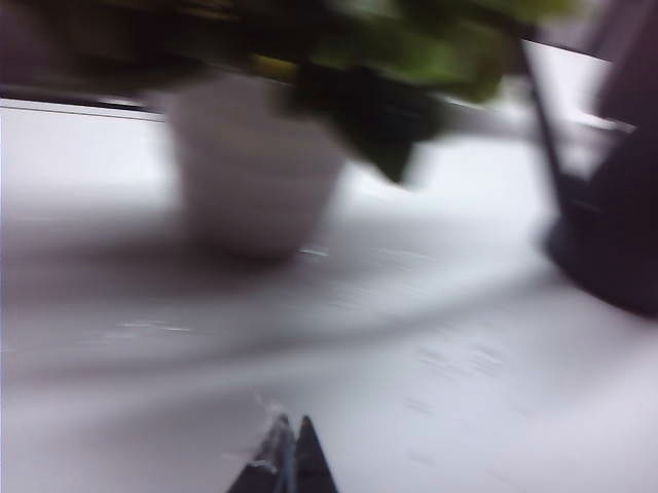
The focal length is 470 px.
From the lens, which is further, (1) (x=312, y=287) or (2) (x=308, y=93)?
(1) (x=312, y=287)

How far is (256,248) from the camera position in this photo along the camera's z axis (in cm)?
32.6

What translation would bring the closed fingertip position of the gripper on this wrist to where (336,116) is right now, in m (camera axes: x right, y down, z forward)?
(0.009, -0.094, 0.104)

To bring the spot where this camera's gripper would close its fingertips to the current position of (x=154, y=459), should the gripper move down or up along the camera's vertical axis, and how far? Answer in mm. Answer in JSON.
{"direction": "down", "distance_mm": 56}

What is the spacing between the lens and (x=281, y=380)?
10.16 inches

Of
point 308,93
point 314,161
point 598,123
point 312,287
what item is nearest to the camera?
point 308,93

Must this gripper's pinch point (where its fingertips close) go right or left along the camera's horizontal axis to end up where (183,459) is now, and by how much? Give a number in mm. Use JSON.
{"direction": "left", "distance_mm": 60}

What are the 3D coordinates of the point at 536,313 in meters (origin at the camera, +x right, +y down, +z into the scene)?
(0.157, 0.052, 0.370)

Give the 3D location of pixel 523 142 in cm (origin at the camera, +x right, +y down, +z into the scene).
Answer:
(28.0, -15.9, 70.6)

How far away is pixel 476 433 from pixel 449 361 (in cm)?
5.1

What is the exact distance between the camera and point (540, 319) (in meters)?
0.36

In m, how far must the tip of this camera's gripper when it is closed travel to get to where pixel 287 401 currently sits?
0.16

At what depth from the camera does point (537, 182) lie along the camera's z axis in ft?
1.95

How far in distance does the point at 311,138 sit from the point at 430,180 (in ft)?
0.93

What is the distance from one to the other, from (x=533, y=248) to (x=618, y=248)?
2.95 inches

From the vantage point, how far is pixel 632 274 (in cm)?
39.7

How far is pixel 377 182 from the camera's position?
1.569 ft

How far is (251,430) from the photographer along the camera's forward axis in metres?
0.23

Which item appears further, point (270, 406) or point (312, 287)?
point (312, 287)

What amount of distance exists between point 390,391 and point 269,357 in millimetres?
72

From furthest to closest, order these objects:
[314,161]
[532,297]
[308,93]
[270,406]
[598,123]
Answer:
1. [598,123]
2. [532,297]
3. [314,161]
4. [270,406]
5. [308,93]

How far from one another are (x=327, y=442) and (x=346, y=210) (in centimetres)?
22.6

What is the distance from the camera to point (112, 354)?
0.802ft

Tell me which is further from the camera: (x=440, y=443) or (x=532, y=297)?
(x=532, y=297)

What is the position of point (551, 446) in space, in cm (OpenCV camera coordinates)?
(12.4, 11.5, 27.1)

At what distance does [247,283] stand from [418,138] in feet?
0.53

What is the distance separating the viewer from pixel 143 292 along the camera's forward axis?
28.3 cm
